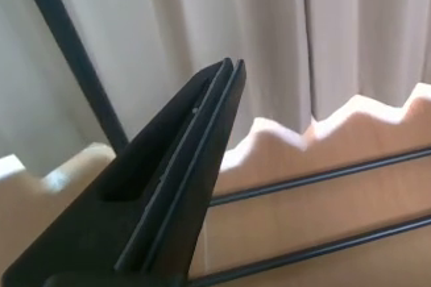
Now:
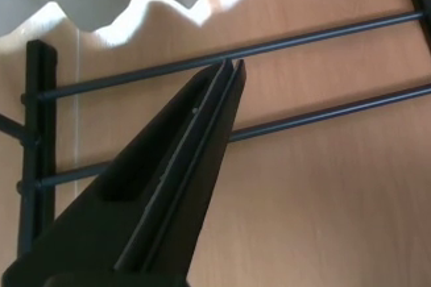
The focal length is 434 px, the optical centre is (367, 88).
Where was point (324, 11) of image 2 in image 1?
[410, 136]
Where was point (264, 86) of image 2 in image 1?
[369, 198]
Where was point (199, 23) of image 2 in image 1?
[303, 148]
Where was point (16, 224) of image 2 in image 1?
out of view
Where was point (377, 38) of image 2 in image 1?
out of view
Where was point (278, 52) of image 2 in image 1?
[377, 170]
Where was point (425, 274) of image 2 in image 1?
out of view
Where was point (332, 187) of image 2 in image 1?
out of view
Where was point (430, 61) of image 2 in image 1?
out of view
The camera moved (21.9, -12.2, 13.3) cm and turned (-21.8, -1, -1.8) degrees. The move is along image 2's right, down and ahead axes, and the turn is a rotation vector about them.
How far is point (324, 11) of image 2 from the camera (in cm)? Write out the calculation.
Match in image 1: (410, 136)
Lens distortion: small
Corrected for the turn = (410, 136) rotated by (21.8, 1, 1.8) degrees = (420, -31)
Shift in x = 420 - 324 = 96 px
Pixels from centre = 420 - 367 = 53 px
Depth = (focal length * move right - pixels from centre * move ahead) / shift = (434 * 21.9 - 53 * 13.3) / 96 = (9504.6 - 704.9) / 96 = 8799.7 / 96 = 91.7 cm
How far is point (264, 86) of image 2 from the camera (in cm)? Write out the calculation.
Match in image 1: (369, 198)
Lens distortion: small
Corrected for the turn = (369, 198) rotated by (21.8, 1, 1.8) degrees = (376, 30)
Shift in x = 376 - 264 = 112 px
Pixels from centre = 376 - 367 = 9 px
Depth = (focal length * move right - pixels from centre * move ahead) / shift = (434 * 21.9 - 9 * 13.3) / 112 = (9504.6 - 119.7) / 112 = 9384.9 / 112 = 83.8 cm
